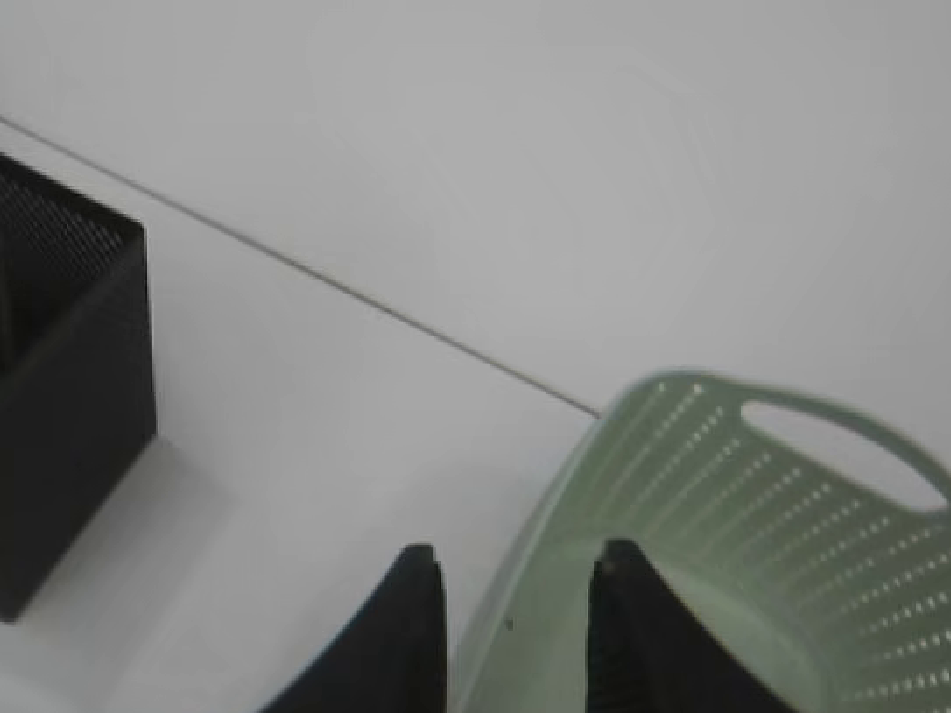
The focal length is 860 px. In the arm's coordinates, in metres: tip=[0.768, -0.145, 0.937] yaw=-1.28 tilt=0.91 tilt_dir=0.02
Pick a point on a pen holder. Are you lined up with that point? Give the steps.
Pen holder: at (46, 388)
Going straight down, the gripper lands at: (334, 690)
Offset right in the picture ~ -0.077 m
Offset up in the picture ~ 0.052 m
Picture right, in the arm's axes = (cos(yaw), sin(yaw)) = (cos(-1.28), sin(-1.28)) = (0.287, -0.958)
Picture up, in the arm's axes = (-sin(yaw), cos(yaw)) = (0.958, 0.287)
Move = offset right * picture right + offset up * picture up = -0.077 * (0.287, -0.958) + 0.052 * (0.958, 0.287) = (0.028, 0.089) m
Target = tip + move = (0.768, -0.145) + (0.028, 0.089) = (0.796, -0.056) m
Length of the move = sqrt(0.028**2 + 0.089**2) = 0.093 m
Lined up (within 0.02 m)? 0.093 >= 0.02, so no
